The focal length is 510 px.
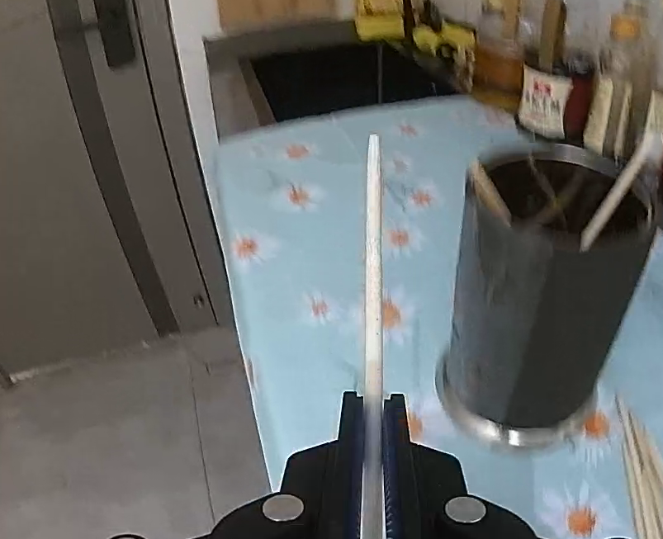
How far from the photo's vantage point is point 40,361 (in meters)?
1.489

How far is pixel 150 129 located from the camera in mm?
1153

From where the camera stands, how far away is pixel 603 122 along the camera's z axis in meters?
0.511

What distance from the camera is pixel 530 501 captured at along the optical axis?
27.4 centimetres

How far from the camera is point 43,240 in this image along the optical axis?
1240 mm

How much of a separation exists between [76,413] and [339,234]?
4.260 feet

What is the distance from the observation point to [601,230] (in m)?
0.273

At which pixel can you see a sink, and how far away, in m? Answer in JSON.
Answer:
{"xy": [338, 78], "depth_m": 1.085}

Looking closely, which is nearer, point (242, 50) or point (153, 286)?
point (242, 50)

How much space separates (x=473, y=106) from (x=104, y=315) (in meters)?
1.237

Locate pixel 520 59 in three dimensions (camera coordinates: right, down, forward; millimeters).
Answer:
(260, -297, 637)

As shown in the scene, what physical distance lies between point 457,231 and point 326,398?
227mm

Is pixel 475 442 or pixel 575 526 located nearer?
pixel 575 526

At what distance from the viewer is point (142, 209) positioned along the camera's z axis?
1280 mm

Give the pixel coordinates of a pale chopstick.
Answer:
[371,259]

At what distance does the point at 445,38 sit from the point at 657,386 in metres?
0.809

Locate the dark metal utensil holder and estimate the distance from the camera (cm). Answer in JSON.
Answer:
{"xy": [540, 307], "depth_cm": 23.4}

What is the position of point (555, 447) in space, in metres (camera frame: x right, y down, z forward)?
(0.147, 0.118, 0.300)

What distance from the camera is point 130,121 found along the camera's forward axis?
112.5 cm

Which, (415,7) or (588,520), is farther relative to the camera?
(415,7)
